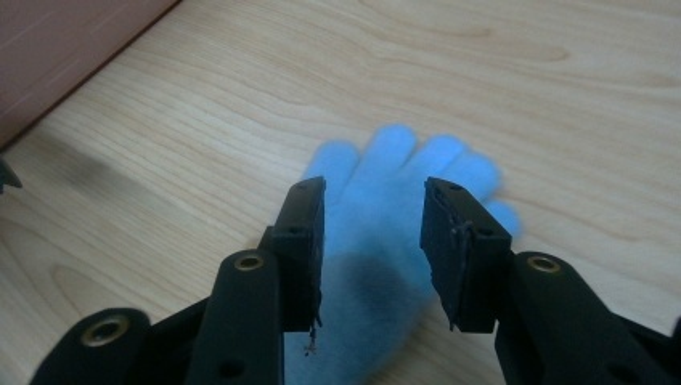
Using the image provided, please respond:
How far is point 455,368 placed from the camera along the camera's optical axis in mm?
120

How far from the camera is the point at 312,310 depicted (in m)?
0.078

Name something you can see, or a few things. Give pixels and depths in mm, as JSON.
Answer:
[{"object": "blue glove", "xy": [402, 161], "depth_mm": 155}]

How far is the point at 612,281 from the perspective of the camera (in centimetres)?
12.9

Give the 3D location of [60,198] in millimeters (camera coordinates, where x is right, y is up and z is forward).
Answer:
(-138, -3, 171)

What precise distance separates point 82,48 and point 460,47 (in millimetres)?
217

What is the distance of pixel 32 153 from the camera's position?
187mm

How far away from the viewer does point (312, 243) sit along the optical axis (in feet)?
0.248

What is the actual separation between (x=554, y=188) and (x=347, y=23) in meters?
0.151

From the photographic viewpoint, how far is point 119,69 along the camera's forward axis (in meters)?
0.214

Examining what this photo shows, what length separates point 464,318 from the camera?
76 mm

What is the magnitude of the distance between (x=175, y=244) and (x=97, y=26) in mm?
147

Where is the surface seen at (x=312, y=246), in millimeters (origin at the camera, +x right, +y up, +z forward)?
(-6, -12, 76)

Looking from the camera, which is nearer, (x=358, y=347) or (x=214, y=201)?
(x=358, y=347)

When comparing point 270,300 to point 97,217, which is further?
point 97,217

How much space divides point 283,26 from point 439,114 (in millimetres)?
117

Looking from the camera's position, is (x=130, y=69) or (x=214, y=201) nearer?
(x=214, y=201)

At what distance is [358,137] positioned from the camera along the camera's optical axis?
172 millimetres
